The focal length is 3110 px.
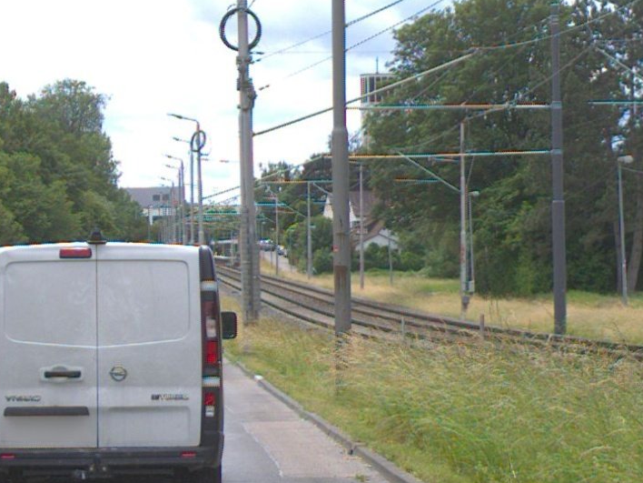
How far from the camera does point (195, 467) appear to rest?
21.8 m

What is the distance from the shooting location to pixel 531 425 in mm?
19804

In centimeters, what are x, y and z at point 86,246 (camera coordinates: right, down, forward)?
(-168, 3, 2217)

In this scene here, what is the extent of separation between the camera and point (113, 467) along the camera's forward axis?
71.3ft

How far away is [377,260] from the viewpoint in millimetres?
40825

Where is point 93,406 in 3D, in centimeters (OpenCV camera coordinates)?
(-161, 115, 2185)

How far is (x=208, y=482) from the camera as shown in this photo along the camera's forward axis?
22406 mm

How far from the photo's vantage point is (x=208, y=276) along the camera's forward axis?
22.0 meters

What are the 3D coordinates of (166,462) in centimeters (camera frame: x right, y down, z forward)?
(-109, 154, 2183)

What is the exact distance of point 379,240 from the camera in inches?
1609

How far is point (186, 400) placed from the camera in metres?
21.9

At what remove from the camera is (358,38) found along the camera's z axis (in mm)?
40692
